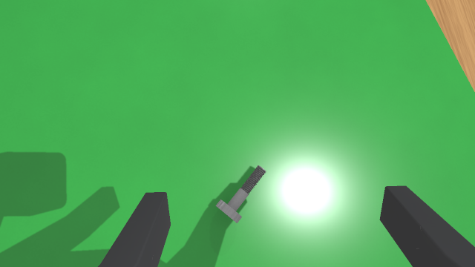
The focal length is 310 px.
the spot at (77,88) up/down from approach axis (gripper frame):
1.7cm up
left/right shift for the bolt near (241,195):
0.9cm left
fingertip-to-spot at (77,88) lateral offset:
9.8cm left
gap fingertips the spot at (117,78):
12.2cm
